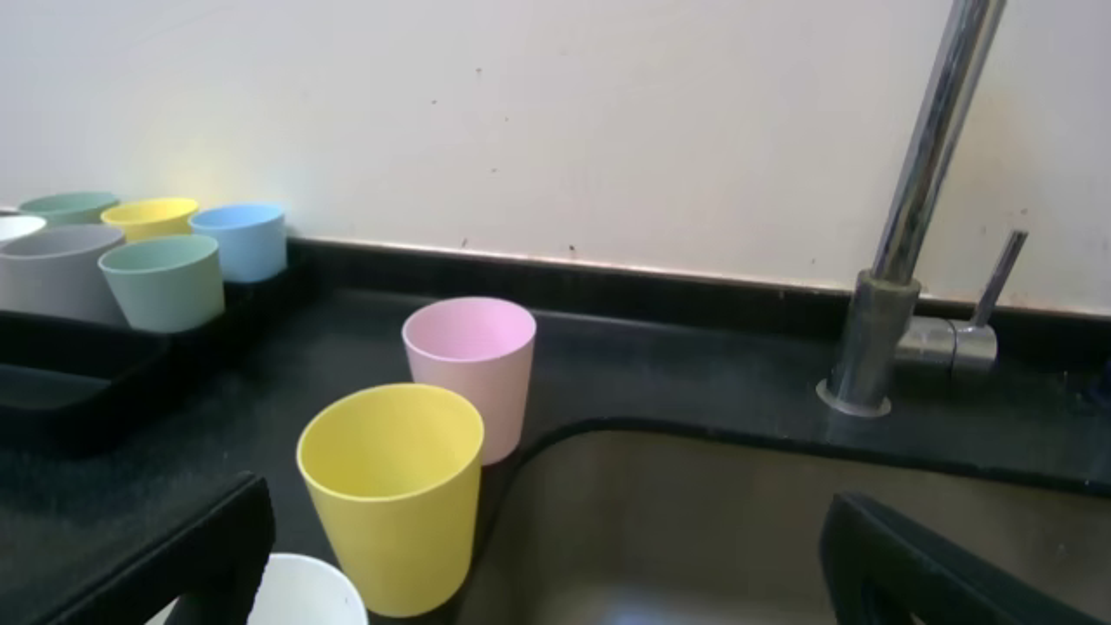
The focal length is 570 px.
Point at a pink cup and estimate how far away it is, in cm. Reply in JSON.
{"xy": [469, 335], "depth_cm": 35.2}
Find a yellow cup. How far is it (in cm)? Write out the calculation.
Pixel: (391, 443)
Endpoints: (368, 389), (450, 594)
Size in pixels = √((450 - 368)² + (594 - 389)²) = 221 px
True size ≈ 9.9 cm
Distance from the camera = focal length · true size / size in pixels = 570 · 9.9 / 221 = 25.5 cm
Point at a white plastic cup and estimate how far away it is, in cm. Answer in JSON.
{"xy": [306, 596], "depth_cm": 17.7}
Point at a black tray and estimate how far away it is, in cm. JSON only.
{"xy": [110, 388], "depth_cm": 33.7}
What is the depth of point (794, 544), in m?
0.38
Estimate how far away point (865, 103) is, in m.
0.40
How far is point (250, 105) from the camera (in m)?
0.50
